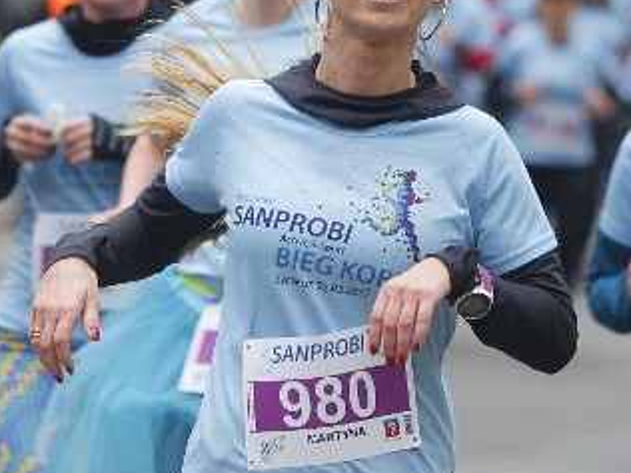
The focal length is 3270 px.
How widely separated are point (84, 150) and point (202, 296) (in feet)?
2.04

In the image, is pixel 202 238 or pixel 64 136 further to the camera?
pixel 64 136

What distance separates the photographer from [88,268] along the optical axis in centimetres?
506

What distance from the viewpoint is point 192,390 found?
20.8ft

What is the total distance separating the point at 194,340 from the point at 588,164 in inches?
426

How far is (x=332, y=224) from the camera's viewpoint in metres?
4.94

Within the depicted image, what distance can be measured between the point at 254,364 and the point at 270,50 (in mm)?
1805

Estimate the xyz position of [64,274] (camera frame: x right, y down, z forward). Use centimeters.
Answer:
(-38, 6, 502)

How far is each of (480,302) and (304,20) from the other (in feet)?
3.60

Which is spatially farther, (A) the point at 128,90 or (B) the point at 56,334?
(A) the point at 128,90

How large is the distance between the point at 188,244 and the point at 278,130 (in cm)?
31

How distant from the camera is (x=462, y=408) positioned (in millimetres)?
13205

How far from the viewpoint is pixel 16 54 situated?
710cm

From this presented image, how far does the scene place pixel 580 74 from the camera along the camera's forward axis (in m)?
17.1

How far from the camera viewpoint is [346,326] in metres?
4.97

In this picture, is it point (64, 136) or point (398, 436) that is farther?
point (64, 136)

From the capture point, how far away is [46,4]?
8044 mm

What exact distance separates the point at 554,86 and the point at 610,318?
10535 mm

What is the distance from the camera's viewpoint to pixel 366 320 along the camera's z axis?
16.3 feet

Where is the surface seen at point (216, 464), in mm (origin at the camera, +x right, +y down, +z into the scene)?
(-152, 349, 5026)

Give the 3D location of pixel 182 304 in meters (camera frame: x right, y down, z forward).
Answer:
(-0.26, 0.13, 6.42)
